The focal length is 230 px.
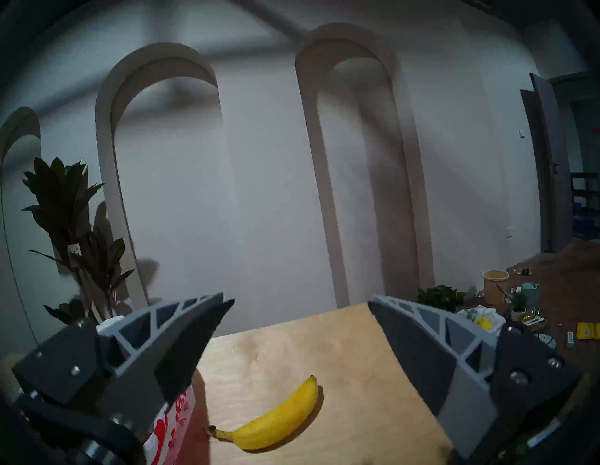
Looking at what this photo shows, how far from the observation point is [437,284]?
1.66 m

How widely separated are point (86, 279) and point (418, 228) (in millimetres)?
2263

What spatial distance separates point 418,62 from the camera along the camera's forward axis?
1484 millimetres

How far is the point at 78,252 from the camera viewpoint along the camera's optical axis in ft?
3.57

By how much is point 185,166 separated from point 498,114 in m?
2.94

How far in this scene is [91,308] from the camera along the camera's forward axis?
1132mm

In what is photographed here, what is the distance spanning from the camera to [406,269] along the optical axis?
5.956 ft

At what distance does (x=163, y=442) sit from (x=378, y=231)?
1.75 m

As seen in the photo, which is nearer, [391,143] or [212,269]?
[212,269]

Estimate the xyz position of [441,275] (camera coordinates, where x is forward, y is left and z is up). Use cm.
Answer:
(166.0, -111.3, -32.8)

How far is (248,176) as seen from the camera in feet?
4.48

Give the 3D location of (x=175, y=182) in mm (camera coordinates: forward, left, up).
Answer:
(1468, 813, 338)

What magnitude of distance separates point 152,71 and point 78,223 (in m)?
1.12

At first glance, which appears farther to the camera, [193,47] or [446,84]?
[446,84]

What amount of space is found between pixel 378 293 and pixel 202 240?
1386 mm

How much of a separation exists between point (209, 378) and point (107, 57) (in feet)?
6.34

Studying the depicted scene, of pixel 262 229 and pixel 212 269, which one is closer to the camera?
pixel 262 229

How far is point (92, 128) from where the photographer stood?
1.16m

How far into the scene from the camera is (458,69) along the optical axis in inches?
61.06

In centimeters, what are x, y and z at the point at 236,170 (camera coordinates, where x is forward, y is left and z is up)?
(135.0, 36.0, 37.4)

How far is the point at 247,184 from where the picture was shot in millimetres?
1369
